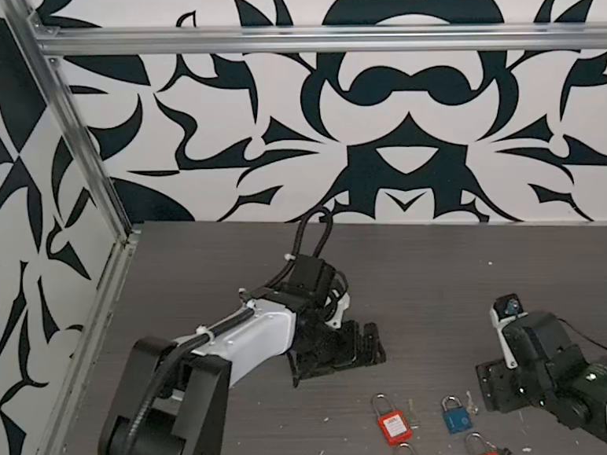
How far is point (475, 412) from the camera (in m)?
0.967
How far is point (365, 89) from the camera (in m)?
1.053
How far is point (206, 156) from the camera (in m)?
1.157
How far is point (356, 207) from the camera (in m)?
1.273
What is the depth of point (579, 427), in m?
0.617
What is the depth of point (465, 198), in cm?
125.1
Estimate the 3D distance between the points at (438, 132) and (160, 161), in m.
0.540
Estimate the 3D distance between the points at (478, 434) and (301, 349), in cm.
31.9
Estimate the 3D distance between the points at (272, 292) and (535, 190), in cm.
69.9
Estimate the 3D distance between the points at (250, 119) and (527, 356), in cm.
70.3
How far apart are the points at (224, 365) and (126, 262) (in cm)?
79.8
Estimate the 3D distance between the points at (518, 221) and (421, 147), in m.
0.294
